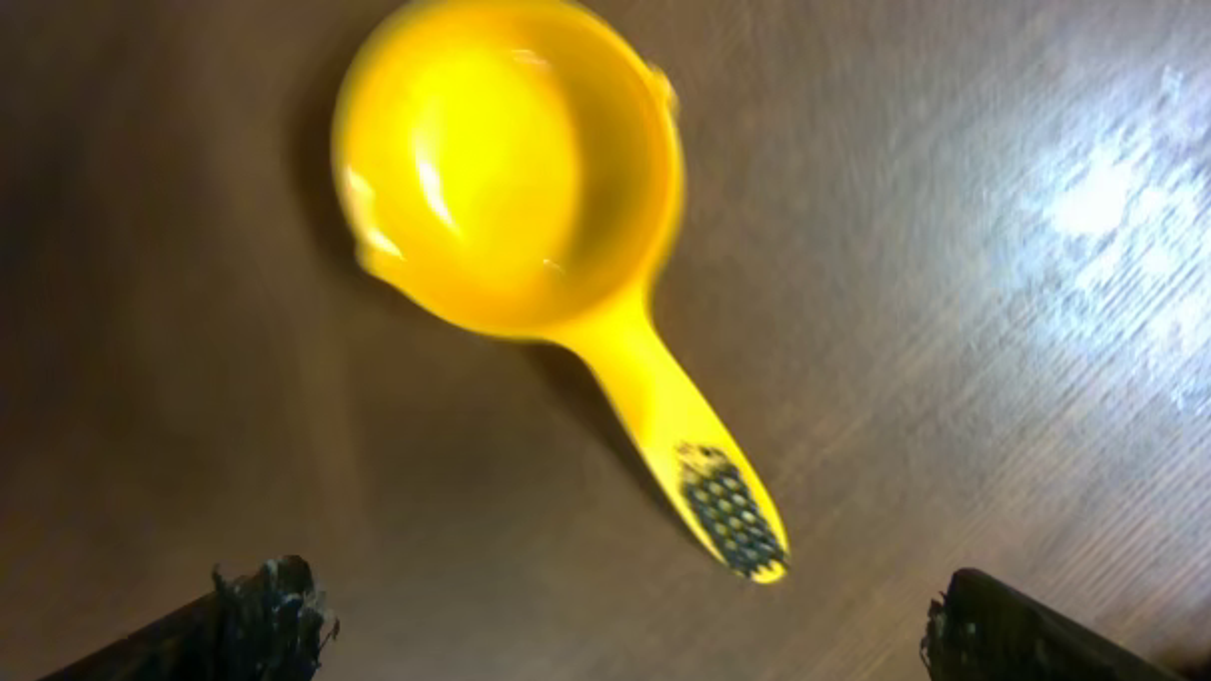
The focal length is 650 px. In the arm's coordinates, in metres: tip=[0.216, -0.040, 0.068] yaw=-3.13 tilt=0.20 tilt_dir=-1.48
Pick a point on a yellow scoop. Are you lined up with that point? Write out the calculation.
Yellow scoop: at (508, 162)
Where the gripper would land: (638, 438)
Error right in the image ≈ -0.031 m
Error up in the image ≈ 0.065 m
Image right, in the arm's axes = (cos(yaw), sin(yaw)) = (cos(-3.13), sin(-3.13)) = (-1.000, -0.012)
Image up, in the arm's axes = (-sin(yaw), cos(yaw)) = (0.012, -1.000)
Move = error right * image right + error up * image up = -0.031 * (-1.000, -0.012) + 0.065 * (0.012, -1.000) = (0.032, -0.065) m
New position = tip + move = (0.216, -0.040) + (0.032, -0.065) = (0.248, -0.105) m
Length of the move = sqrt(0.032^2 + (-0.065)^2) = 0.072 m
Lined up (within 0.02 m)? 0.072 >= 0.02, so no
